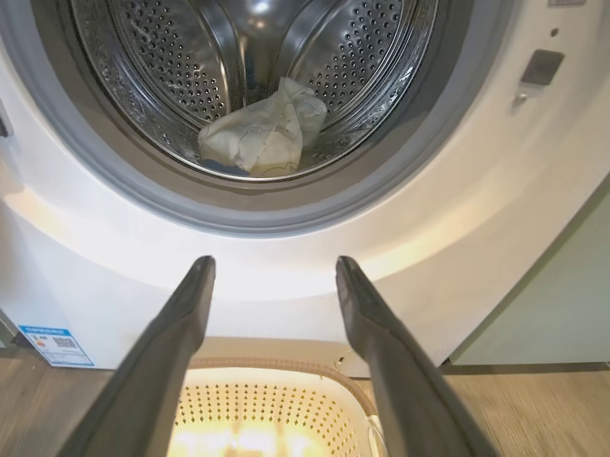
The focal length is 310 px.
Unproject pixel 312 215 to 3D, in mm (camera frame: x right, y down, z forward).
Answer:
(7, -12, 297)

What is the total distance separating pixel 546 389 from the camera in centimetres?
57.4

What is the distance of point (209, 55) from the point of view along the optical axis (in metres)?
0.509

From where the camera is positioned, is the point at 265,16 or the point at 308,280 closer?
the point at 308,280

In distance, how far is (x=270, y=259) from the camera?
1.089 ft

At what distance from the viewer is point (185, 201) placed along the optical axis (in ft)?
0.926

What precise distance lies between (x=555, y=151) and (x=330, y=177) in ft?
0.586

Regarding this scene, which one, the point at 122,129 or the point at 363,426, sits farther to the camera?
the point at 363,426

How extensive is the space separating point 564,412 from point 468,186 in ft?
1.742

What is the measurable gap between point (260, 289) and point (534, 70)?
1.005ft

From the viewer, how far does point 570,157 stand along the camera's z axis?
0.822ft

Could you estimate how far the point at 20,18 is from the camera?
169 mm

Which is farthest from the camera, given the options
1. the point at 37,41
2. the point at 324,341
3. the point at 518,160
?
the point at 324,341

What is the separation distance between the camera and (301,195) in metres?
0.302

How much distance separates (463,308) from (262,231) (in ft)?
0.848

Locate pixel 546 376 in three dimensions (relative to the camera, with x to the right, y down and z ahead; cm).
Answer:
(44.6, 27.5, 59.4)

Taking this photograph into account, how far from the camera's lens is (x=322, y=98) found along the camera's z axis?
1.608 ft

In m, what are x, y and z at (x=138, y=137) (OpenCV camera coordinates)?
(-0.162, -0.088, 0.284)

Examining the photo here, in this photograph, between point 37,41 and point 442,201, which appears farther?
point 442,201

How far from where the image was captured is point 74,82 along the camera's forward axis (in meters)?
0.216

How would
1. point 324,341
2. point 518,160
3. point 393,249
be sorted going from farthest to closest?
point 324,341
point 393,249
point 518,160

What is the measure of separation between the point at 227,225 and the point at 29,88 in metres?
0.188

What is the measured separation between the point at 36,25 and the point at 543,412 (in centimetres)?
81.0
